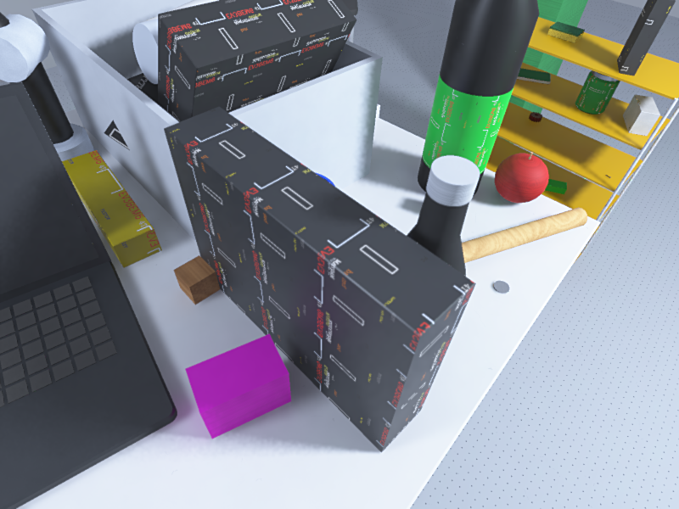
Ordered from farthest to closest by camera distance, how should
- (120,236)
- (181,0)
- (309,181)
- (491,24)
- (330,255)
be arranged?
(181,0), (120,236), (491,24), (309,181), (330,255)

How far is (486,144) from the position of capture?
1.802ft

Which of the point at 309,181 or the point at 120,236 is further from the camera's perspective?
the point at 120,236

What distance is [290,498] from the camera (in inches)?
14.00

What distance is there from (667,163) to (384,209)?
7.719 ft

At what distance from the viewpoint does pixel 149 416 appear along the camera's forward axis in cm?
38.3

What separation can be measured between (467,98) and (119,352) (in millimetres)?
454

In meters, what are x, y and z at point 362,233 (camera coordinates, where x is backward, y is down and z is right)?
(-0.291, -0.014, 0.015)

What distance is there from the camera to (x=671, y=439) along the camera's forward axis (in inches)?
51.26

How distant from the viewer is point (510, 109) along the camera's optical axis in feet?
5.410

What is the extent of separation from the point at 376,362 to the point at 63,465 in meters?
0.271

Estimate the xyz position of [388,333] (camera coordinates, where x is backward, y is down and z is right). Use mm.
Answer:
(-265, 48, 29)

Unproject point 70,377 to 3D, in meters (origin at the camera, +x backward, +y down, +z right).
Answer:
(-0.404, 0.112, -0.247)

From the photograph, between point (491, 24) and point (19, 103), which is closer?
point (19, 103)

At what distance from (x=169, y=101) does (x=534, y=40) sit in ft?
4.108

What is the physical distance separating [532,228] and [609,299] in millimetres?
1359

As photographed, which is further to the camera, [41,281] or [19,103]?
[41,281]

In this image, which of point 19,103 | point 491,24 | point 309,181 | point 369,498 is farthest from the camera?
point 491,24

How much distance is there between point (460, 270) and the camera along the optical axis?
324mm

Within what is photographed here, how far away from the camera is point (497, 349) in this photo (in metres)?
0.456

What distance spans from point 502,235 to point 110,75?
0.473m

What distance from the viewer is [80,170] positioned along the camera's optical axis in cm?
56.4

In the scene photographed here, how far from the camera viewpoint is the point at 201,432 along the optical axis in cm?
38.8
